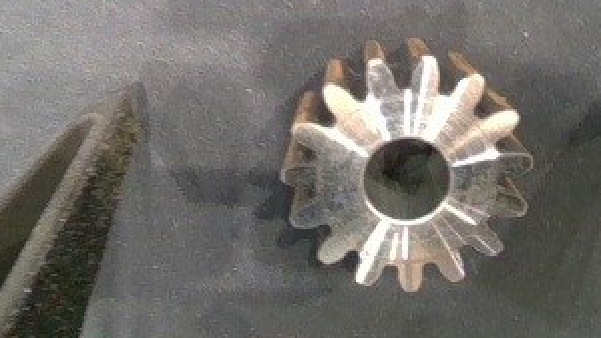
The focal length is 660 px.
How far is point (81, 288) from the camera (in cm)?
10.0
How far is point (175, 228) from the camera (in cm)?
14.4
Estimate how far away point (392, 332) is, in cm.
14.9
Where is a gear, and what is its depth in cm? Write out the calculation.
Location: (401, 172)
Opposite edges: (291, 149), (512, 179)
Apparent span = √((512 − 291)² + (179 − 149)²) = 223 px
Physical span ≈ 3.9 cm
Depth = focal length × physical span / apparent span = 660 × 3.9 / 223 = 11.5 cm
